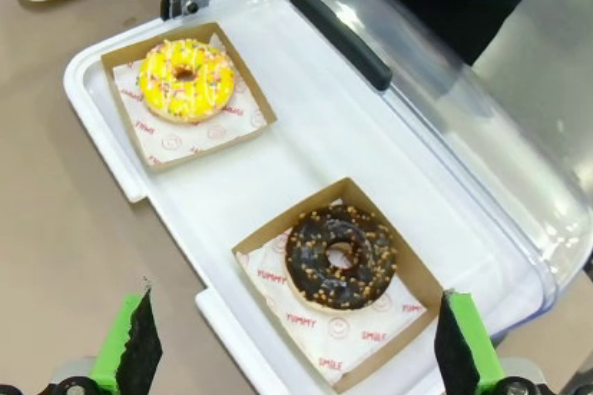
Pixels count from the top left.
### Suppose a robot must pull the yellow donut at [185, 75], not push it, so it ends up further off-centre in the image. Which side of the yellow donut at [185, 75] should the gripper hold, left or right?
left

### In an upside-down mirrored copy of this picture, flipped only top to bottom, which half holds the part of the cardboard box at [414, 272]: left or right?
right

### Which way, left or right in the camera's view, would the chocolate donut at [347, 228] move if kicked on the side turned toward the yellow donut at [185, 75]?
right

